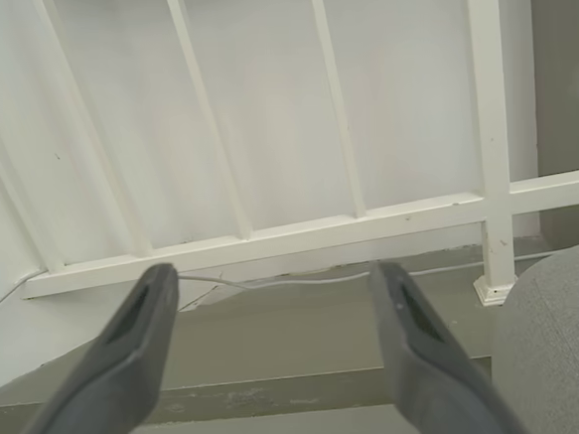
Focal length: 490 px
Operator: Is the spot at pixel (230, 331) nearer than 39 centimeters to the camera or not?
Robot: No.
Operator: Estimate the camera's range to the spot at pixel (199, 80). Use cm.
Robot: Approx. 70.6 centimeters.
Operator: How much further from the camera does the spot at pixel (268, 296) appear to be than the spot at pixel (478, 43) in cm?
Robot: Approx. 31.7 centimeters.
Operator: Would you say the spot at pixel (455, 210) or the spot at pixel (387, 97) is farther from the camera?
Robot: The spot at pixel (387, 97).
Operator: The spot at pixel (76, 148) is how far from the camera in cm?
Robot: Approx. 91.2 centimeters.
